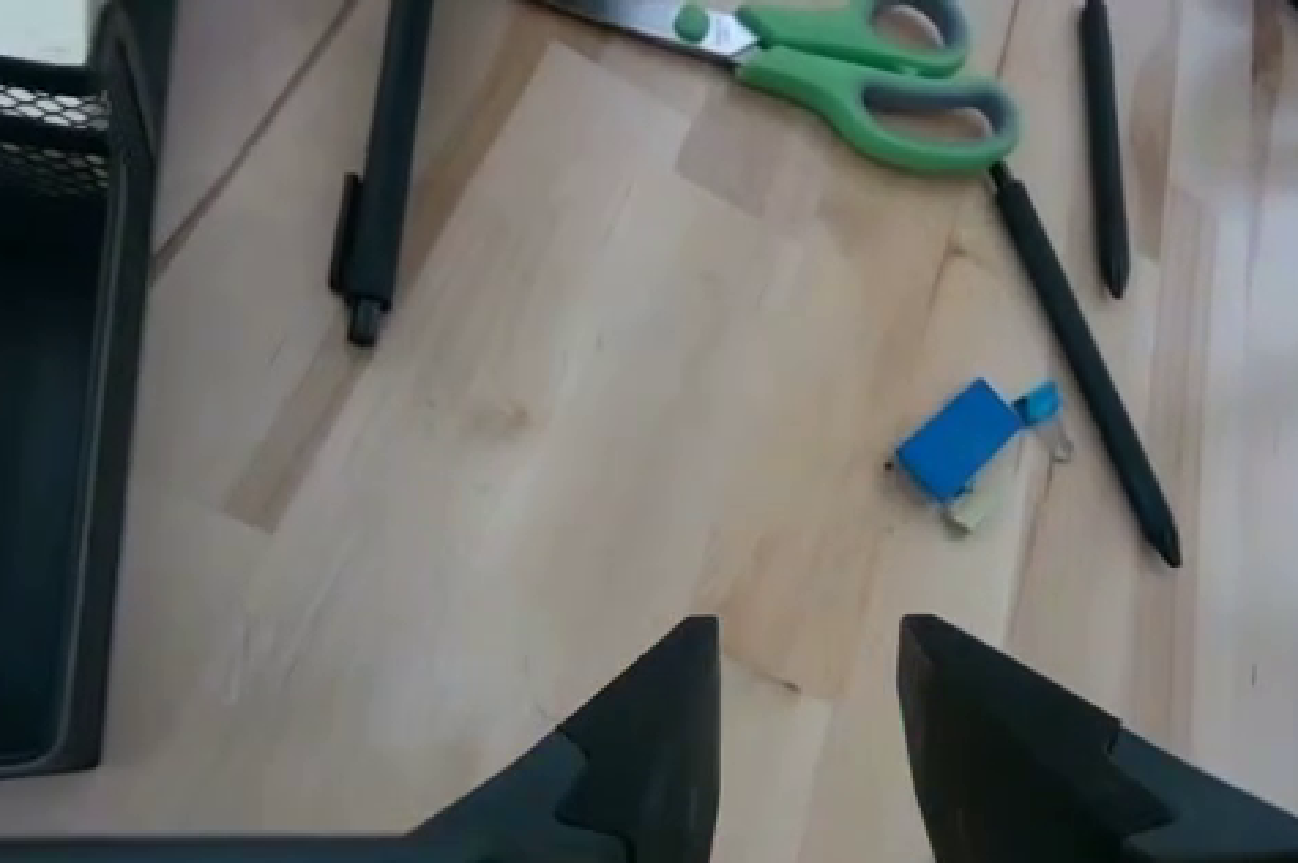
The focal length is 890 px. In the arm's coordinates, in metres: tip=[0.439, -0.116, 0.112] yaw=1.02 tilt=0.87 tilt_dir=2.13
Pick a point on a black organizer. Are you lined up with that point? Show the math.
Black organizer: pixel (4, 148)
Spot straight below the gripper: (571, 748)
Gap right in the image ≈ -0.117 m
Gap up in the image ≈ 0.091 m
Image right, in the arm's axes = (cos(yaw), sin(yaw)) = (cos(1.02), sin(1.02)) = (0.523, 0.852)
Image up, in the arm's axes = (-sin(yaw), cos(yaw)) = (-0.852, 0.523)
Move = gap right × image right + gap up × image up = -0.117 × (0.523, 0.852) + 0.091 × (-0.852, 0.523) = (-0.139, -0.052) m
New position = tip + move = (0.439, -0.116) + (-0.139, -0.052) = (0.300, -0.168) m
Length of the move = √((-0.139)² + (-0.052)²) = 0.148 m
Lined up (within 0.02 m)? 0.148 ≥ 0.02, so no
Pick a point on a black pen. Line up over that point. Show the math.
Black pen: pixel (1017, 214)
Spot straight below the gripper: (571, 748)
Gap right in the image ≈ 0.136 m
Gap up in the image ≈ 0.178 m
Image right, in the arm's axes = (cos(yaw), sin(yaw)) = (cos(1.02), sin(1.02)) = (0.523, 0.852)
Image up, in the arm's axes = (-sin(yaw), cos(yaw)) = (-0.852, 0.523)
Move = gap right × image right + gap up × image up = 0.136 × (0.523, 0.852) + 0.178 × (-0.852, 0.523) = (-0.081, 0.209) m
New position = tip + move = (0.439, -0.116) + (-0.081, 0.209) = (0.358, 0.093) m
Length of the move = √((-0.081)² + 0.209²) = 0.224 m
Lined up before moving (within 0.02 m)? 0.224 ≥ 0.02, so no
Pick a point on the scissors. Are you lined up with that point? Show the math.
Scissors: pixel (812, 55)
Spot straight below the gripper: (571, 748)
Gap right in the image ≈ 0.055 m
Gap up in the image ≈ 0.207 m
Image right, in the arm's axes = (cos(yaw), sin(yaw)) = (cos(1.02), sin(1.02)) = (0.523, 0.852)
Image up, in the arm's axes = (-sin(yaw), cos(yaw)) = (-0.852, 0.523)
Move = gap right × image right + gap up × image up = 0.055 × (0.523, 0.852) + 0.207 × (-0.852, 0.523) = (-0.148, 0.155) m
New position = tip + move = (0.439, -0.116) + (-0.148, 0.155) = (0.291, 0.039) m
Length of the move = √((-0.148)² + 0.155²) = 0.214 m
Lined up (within 0.02 m)? 0.214 ≥ 0.02, so no
